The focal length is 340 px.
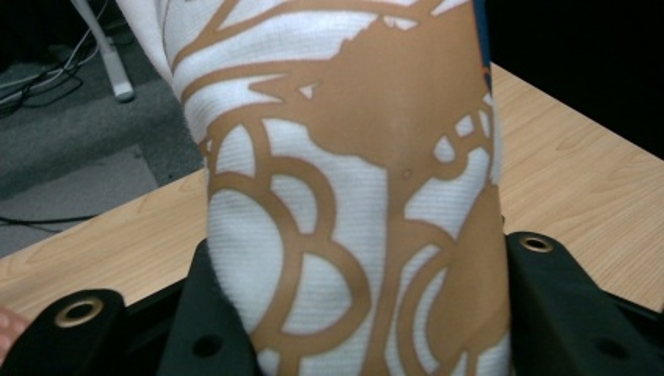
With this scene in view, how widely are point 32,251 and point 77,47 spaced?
1766mm

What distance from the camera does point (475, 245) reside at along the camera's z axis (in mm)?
62

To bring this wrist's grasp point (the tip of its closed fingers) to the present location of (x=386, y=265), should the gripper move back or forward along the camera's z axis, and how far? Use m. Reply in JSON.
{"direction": "back", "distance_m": 0.056}

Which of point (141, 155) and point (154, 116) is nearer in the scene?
point (141, 155)

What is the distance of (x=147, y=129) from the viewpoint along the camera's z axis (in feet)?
4.241

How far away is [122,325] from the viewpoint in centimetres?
6.5

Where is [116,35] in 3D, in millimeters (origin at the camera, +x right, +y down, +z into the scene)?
(-1098, -782, 1727)

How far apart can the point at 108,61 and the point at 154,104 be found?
1.129 feet

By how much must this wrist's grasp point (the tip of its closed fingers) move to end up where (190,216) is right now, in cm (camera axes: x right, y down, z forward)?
(-14.1, 2.1, 20.2)

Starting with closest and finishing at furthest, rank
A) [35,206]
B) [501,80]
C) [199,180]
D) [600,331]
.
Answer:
[600,331]
[199,180]
[501,80]
[35,206]

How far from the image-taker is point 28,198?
3.597ft

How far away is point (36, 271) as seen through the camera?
280 mm

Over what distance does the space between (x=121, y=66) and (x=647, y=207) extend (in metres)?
1.754

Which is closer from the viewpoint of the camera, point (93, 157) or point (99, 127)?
point (93, 157)

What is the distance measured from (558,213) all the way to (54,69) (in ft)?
6.548

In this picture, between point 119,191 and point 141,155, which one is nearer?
point 119,191

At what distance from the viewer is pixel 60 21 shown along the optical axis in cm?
156.0

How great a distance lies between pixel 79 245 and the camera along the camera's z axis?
296mm

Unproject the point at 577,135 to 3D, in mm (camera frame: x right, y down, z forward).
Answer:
(281, -59, 383)

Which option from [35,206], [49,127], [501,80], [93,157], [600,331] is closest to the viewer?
[600,331]

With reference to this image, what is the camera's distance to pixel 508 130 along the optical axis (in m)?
0.387

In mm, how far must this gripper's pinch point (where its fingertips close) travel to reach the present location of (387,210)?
57

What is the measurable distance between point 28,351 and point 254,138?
49mm

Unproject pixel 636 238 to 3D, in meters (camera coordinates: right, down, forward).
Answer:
(0.275, 0.046, 0.301)

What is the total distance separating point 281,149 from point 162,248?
283 millimetres

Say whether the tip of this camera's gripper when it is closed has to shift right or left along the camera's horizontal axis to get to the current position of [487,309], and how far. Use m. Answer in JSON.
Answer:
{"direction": "right", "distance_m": 0.019}

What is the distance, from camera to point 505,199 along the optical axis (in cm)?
32.7
